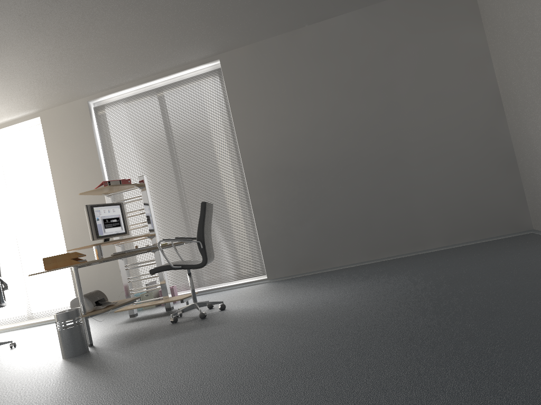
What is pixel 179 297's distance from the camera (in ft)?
16.8

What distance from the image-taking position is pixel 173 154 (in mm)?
6283

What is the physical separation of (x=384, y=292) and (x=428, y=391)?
198 centimetres

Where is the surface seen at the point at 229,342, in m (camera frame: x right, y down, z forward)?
(-0.27, 0.93, 3.10)

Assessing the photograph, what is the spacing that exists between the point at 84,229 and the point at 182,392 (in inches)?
190

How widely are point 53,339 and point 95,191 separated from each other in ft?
5.40

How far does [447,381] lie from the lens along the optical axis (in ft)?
5.67

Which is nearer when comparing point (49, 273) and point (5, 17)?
point (5, 17)

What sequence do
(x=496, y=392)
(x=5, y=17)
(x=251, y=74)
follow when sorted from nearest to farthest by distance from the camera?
(x=496, y=392) < (x=5, y=17) < (x=251, y=74)

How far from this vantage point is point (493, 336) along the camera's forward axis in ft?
6.89

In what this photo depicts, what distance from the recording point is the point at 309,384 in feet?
6.58

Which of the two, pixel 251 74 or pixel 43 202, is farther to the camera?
pixel 43 202

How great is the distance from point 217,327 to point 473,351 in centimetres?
217

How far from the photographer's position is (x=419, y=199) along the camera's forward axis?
214 inches

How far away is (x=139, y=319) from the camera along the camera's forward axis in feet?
16.7

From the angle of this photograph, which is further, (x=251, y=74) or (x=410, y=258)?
(x=251, y=74)

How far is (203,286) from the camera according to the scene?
619 centimetres

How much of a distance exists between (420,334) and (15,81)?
531cm

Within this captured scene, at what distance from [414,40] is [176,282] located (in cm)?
425

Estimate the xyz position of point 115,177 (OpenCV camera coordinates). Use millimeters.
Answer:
(-2144, -348, 6499)

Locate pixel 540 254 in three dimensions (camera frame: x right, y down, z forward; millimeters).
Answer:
(2179, 420, 3785)

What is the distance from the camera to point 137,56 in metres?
5.54

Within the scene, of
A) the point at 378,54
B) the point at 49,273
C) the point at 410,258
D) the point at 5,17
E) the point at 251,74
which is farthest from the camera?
the point at 49,273
